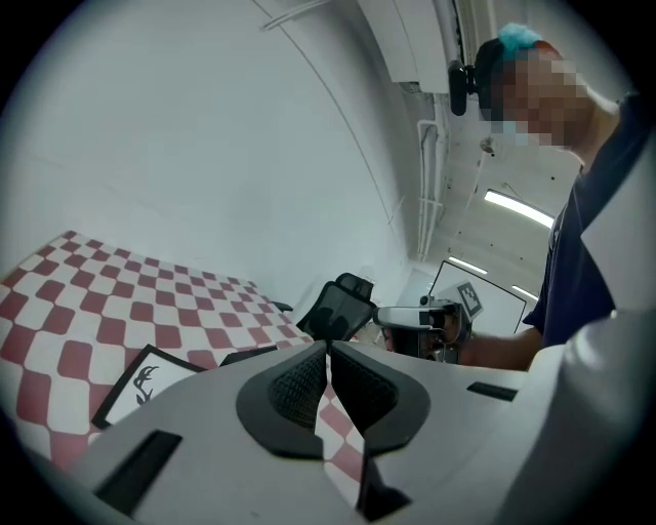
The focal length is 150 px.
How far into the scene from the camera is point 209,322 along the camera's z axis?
392 mm

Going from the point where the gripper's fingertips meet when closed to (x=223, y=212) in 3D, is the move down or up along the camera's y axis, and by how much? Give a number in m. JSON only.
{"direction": "up", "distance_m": 0.298}

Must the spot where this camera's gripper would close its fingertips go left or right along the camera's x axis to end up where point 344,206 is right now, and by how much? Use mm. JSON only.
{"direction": "right", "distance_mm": 158}

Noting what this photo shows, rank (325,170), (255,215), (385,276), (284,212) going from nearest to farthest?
1. (255,215)
2. (284,212)
3. (325,170)
4. (385,276)

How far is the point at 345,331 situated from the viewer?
111.0cm

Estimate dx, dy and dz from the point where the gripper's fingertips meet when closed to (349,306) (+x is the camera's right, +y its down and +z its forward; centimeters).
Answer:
(17.6, 29.6, 111.7)

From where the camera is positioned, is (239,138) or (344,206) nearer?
(239,138)

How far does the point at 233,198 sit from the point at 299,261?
2.145 ft

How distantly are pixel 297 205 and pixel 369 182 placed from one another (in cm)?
93.4

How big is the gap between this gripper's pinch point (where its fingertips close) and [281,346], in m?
0.461

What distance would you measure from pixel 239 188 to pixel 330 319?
108.9 centimetres

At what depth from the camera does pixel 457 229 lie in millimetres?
3257

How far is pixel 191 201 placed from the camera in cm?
51.9

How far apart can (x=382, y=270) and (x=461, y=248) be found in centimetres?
283.1

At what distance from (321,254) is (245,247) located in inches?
26.41

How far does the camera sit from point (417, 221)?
11.629ft

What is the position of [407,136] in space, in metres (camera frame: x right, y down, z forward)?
(1.124, -1.753, 1.654)

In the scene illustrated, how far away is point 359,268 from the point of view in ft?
6.642

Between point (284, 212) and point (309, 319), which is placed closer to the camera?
point (284, 212)

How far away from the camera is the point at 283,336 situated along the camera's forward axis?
540 mm

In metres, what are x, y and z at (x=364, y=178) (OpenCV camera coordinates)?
(0.373, -0.828, 1.391)

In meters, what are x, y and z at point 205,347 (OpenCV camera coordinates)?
(-0.301, 0.210, 0.302)

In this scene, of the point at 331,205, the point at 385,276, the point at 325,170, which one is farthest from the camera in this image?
the point at 385,276

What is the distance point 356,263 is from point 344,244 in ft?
1.400

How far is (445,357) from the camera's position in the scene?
17.2cm

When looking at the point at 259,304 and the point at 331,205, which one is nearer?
the point at 259,304

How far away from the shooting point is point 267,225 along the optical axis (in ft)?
2.831
